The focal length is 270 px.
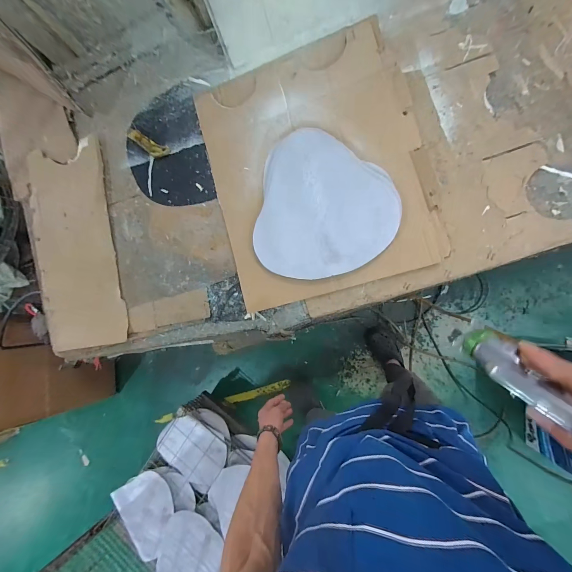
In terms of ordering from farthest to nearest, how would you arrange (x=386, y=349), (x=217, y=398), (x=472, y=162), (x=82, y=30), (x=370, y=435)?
1. (x=217, y=398)
2. (x=386, y=349)
3. (x=82, y=30)
4. (x=472, y=162)
5. (x=370, y=435)

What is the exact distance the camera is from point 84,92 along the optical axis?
0.828m

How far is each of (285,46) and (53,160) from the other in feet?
2.409

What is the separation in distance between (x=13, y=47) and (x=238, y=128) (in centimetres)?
54.0

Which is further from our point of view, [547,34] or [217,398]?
[217,398]

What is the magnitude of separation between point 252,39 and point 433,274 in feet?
2.474

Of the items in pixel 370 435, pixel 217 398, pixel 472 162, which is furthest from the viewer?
pixel 217 398

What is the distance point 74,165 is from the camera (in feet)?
2.609

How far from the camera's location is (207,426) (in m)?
1.204

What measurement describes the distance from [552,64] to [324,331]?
1134mm

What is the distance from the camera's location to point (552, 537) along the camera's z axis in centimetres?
95.4

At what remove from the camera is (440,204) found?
0.630 metres

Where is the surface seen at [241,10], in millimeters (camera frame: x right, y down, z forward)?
(-109, -670, 665)

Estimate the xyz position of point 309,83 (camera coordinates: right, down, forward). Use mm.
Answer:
(59, -517, 697)

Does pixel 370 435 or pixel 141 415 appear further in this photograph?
pixel 141 415

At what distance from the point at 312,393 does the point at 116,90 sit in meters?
1.397

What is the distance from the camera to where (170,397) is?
4.981 feet

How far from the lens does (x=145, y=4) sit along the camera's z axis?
0.715 m

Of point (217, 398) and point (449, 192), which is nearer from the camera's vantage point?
point (449, 192)

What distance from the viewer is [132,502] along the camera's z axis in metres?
1.222

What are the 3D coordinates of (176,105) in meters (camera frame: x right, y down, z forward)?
(-0.311, -0.510, 0.774)

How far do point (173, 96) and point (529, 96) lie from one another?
35.78 inches

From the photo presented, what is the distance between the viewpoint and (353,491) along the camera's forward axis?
0.946 feet
